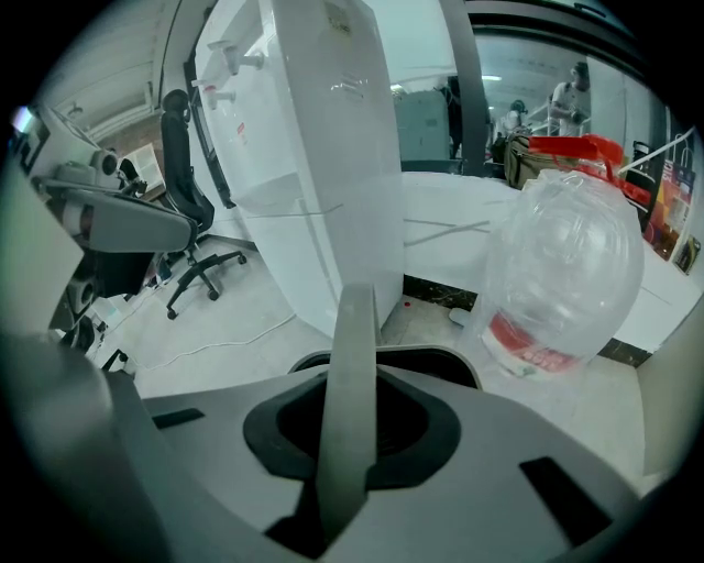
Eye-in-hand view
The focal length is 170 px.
The camera's distance to pixel (257, 378) comes out to 0.43 m.
The range offset of pixel (209, 240) beyond pixel (414, 152) is 1.27 m.
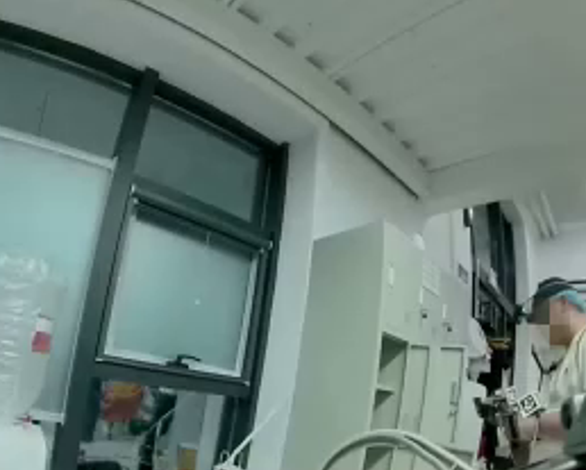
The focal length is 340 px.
The camera's distance to pixel (414, 71) comes out to 2.15 m.
The range offset of pixel (355, 78) beyond pixel (119, 248) is 0.87 m.
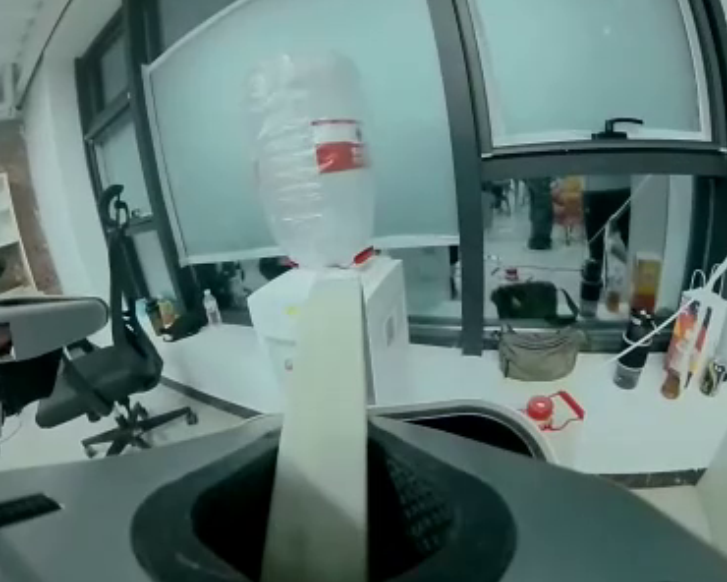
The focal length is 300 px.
The camera's distance to pixel (437, 181) comes out to 1.00 m.
